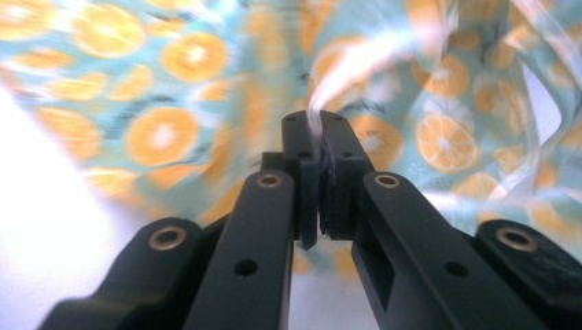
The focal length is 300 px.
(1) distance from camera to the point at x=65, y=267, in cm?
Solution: 15.1 cm.
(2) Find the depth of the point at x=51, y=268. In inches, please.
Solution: 5.9 in.
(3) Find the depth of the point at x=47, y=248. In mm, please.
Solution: 153 mm.
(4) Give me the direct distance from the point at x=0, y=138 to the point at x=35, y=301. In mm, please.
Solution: 92 mm.
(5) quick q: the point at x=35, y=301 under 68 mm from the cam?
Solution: No.
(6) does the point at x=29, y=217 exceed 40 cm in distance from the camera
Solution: No.
